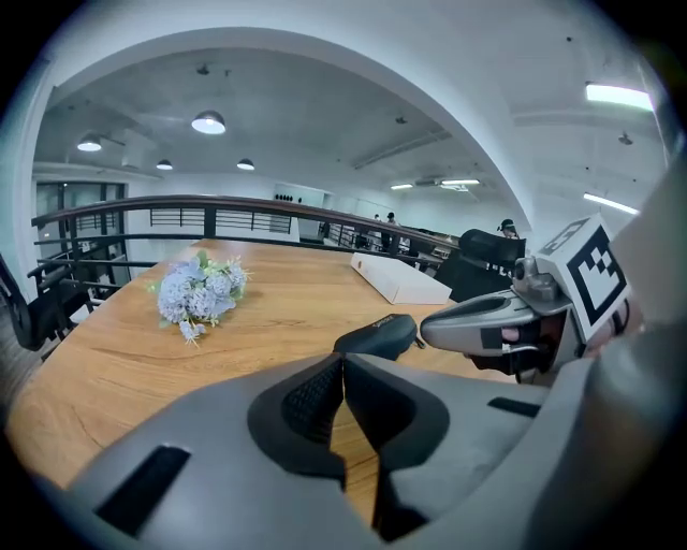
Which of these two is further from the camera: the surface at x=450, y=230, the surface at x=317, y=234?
surface at x=317, y=234
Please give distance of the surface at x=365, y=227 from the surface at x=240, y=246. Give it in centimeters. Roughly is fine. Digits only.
76
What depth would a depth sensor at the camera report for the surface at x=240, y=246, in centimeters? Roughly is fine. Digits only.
66
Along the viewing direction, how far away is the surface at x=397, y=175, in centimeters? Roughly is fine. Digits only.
490
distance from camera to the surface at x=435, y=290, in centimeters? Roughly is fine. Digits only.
45
